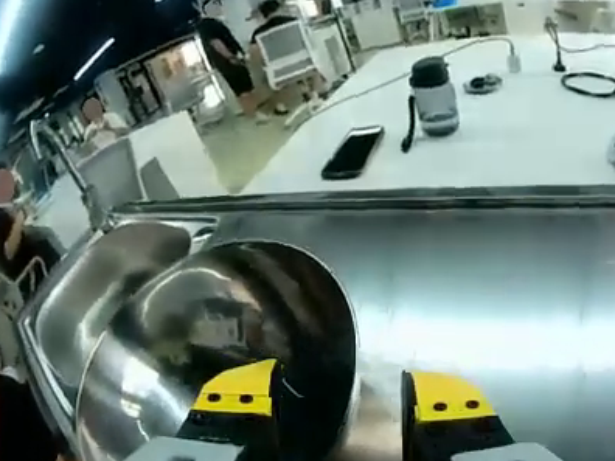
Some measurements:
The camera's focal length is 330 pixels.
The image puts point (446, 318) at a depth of 22.1 centimetres.
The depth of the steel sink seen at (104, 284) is 64.3 centimetres.
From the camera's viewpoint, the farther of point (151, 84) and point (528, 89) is point (151, 84).
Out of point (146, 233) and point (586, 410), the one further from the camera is point (146, 233).
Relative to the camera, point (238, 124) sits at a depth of 389.8 centimetres.
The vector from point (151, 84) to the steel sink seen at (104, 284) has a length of 484.7 centimetres.
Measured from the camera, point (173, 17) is 390.5 centimetres away.
